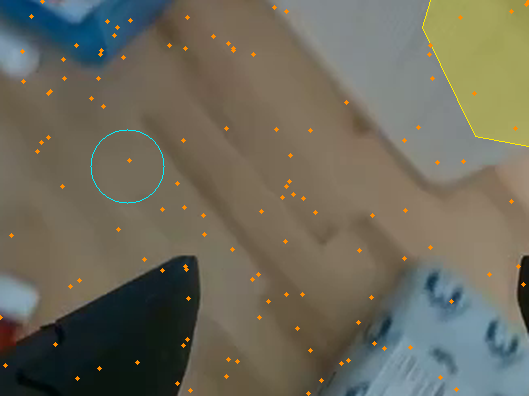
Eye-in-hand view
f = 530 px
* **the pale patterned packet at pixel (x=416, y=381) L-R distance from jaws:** Right 0.045 metres
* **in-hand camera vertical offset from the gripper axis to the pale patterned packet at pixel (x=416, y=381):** Down 0.156 metres
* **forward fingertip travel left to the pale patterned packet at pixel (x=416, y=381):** 0.157 metres
